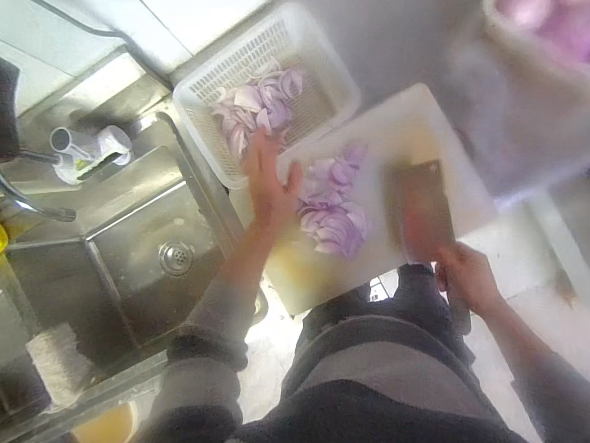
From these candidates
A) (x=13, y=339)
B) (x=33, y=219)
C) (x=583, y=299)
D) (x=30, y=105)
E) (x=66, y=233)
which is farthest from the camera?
(x=583, y=299)

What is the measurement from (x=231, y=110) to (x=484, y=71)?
1.677 feet

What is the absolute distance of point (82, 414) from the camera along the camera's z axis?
2.155ft

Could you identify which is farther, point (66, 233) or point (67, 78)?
point (66, 233)

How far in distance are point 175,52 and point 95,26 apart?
0.548 feet

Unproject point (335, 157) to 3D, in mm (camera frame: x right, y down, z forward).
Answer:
(80, -124, 573)

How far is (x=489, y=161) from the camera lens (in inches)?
22.18

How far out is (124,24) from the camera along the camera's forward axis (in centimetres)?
51.1

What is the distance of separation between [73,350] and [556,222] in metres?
1.663

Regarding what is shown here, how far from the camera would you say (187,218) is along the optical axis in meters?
0.919

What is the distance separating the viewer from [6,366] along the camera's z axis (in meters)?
0.972

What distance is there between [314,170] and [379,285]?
85.4 centimetres

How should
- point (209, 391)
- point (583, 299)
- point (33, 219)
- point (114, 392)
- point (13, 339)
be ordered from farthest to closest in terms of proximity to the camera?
point (583, 299), point (13, 339), point (33, 219), point (114, 392), point (209, 391)

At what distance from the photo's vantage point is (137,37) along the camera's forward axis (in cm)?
54.6

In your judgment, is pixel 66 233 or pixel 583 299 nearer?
pixel 66 233

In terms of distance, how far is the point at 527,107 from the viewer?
558mm

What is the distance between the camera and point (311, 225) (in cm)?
57.8

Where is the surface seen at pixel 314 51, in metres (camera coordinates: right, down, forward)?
(0.040, -0.339, 0.589)

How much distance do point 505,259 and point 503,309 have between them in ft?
3.444

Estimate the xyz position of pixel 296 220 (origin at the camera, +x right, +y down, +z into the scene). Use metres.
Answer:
(0.004, -0.002, 0.582)

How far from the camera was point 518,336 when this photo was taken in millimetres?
406

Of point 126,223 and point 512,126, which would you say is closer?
point 512,126

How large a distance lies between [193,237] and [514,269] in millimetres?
1316
